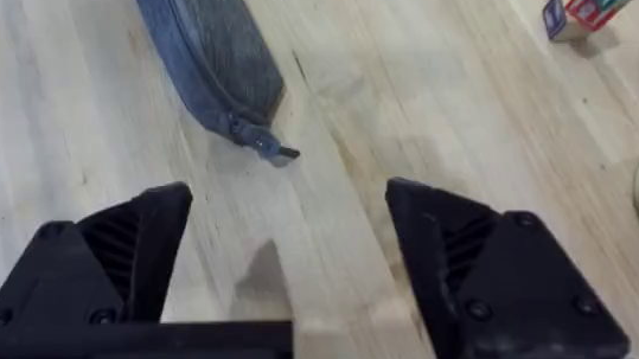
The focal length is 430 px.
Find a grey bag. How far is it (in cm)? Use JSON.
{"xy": [224, 72], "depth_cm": 30.5}
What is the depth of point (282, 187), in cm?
35.1
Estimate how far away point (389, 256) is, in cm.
32.7
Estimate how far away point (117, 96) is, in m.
0.391
